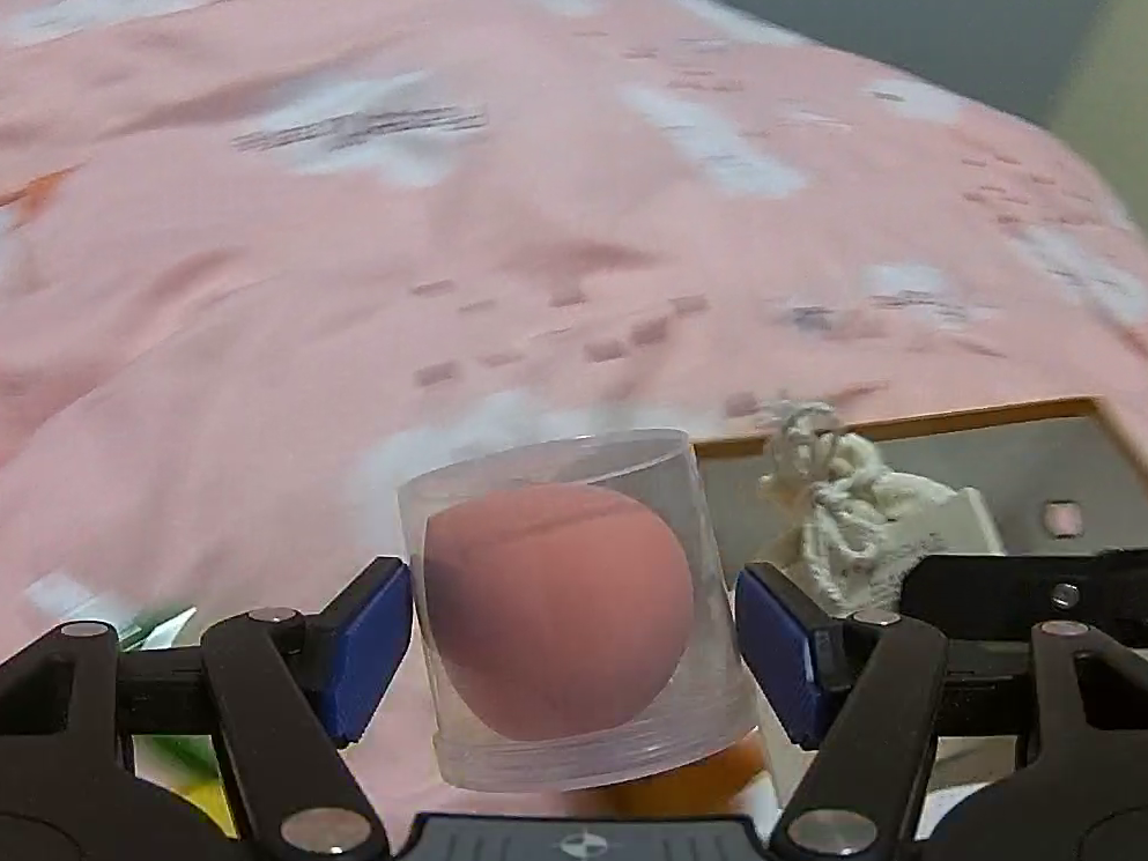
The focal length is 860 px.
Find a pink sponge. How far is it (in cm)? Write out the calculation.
Pixel: (555, 591)
Edges: (430, 629), (693, 588)
Apparent size = sqrt((693 - 430)**2 + (629 - 588)**2) = 266 px
Actual size ~ 4.4 cm
Depth = focal length * actual size / apparent size = 860 * 4.4 / 266 = 14.2 cm
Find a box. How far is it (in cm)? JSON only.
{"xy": [1037, 455], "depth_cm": 44.7}
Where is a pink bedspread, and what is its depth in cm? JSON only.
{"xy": [215, 215], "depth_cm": 49.2}
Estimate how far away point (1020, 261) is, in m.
0.952
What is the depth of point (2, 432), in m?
0.318
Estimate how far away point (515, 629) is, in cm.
13.1
